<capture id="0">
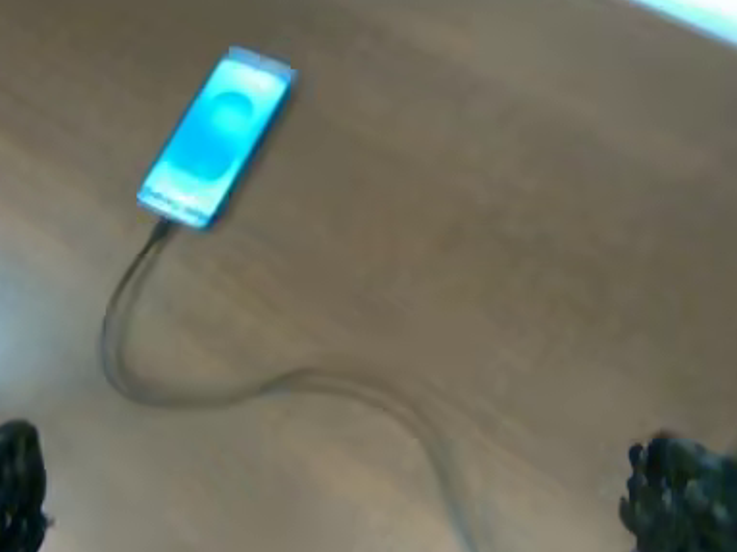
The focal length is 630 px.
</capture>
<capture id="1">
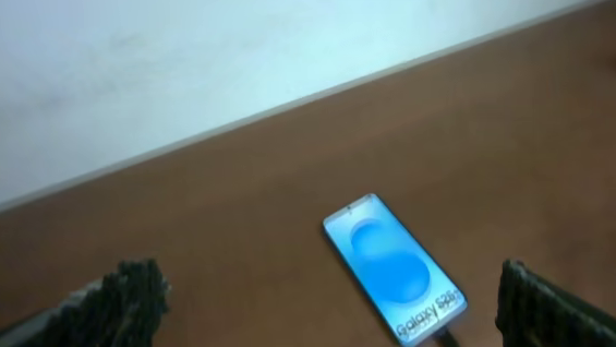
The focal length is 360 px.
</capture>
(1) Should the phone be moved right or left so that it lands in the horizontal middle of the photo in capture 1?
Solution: left
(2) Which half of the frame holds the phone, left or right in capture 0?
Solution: left
